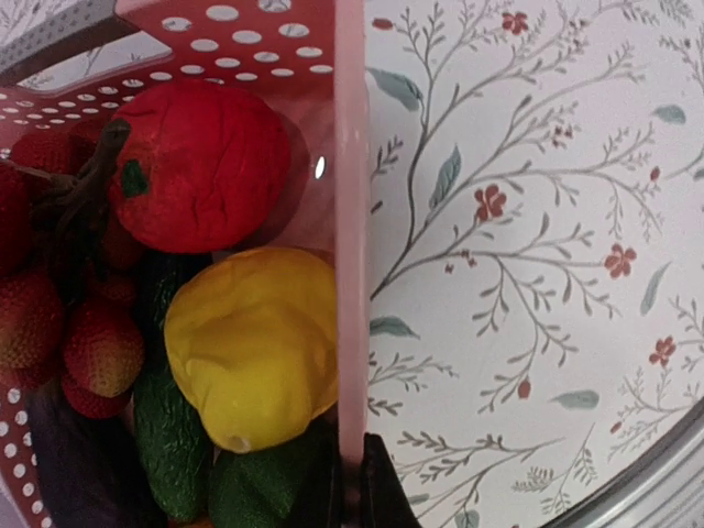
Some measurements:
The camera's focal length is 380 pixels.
Query: What's the depth of the spot at (69, 416) in this frame?
Options: 0.550 metres | 0.060 metres | 0.262 metres | 0.125 metres
Result: 0.125 metres
Query: Quick one: depth of the spot at (240, 416)?
Options: 0.397 metres | 0.094 metres | 0.193 metres
Result: 0.094 metres
Query: At what distance from the camera does the spot at (209, 125) appear?
Options: 0.099 metres | 0.052 metres
Result: 0.099 metres
Query: Compute the depth of the spot at (607, 165) in camera coordinates.
Options: 0.065 metres | 0.142 metres
Result: 0.142 metres
Query: what is distance of the spot at (466, 395) to the camera
Options: 0.252 metres | 0.109 metres | 0.384 metres | 0.166 metres
Result: 0.166 metres
